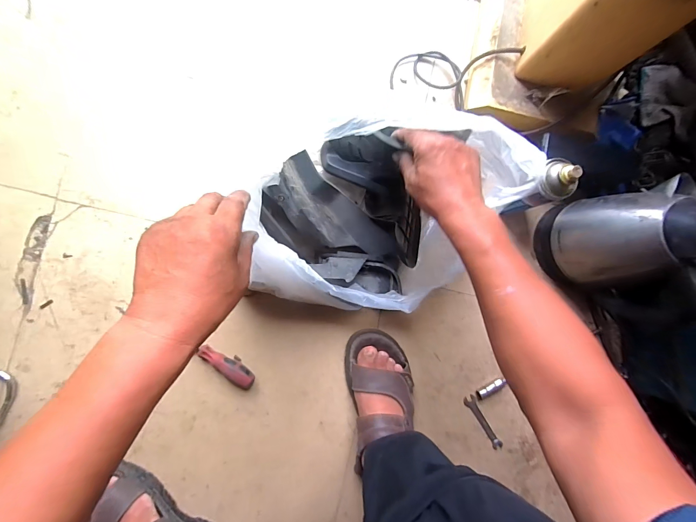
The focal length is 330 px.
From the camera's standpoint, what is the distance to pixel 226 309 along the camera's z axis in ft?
0.911

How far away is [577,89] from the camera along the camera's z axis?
0.573m

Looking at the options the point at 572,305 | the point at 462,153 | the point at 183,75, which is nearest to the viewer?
the point at 462,153

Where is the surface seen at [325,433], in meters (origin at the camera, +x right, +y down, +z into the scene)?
(-0.042, 0.319, 0.606)

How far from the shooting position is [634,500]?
0.229 meters

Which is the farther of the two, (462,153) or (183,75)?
(183,75)

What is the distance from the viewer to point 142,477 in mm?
559

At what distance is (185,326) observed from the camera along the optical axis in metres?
0.251

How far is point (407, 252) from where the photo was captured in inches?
22.63

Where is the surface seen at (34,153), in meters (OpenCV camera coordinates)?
(-0.543, -0.187, 0.567)

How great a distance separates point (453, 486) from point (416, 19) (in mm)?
829

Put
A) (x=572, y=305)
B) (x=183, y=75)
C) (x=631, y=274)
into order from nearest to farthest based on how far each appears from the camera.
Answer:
(x=631, y=274) → (x=183, y=75) → (x=572, y=305)

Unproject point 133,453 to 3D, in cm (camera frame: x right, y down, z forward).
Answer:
(-38.3, 34.3, 58.2)

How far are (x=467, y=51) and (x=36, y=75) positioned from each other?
80.5 centimetres

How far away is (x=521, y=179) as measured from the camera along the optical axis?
48.2 cm

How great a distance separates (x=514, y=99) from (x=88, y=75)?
2.560 feet

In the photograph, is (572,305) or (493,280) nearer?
(493,280)

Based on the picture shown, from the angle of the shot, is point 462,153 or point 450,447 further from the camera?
point 450,447

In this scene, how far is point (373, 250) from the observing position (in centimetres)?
58.1

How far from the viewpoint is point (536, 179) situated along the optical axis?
432mm

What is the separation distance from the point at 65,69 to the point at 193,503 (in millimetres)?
804

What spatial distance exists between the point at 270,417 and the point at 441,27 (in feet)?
2.793

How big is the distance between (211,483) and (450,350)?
0.496 m
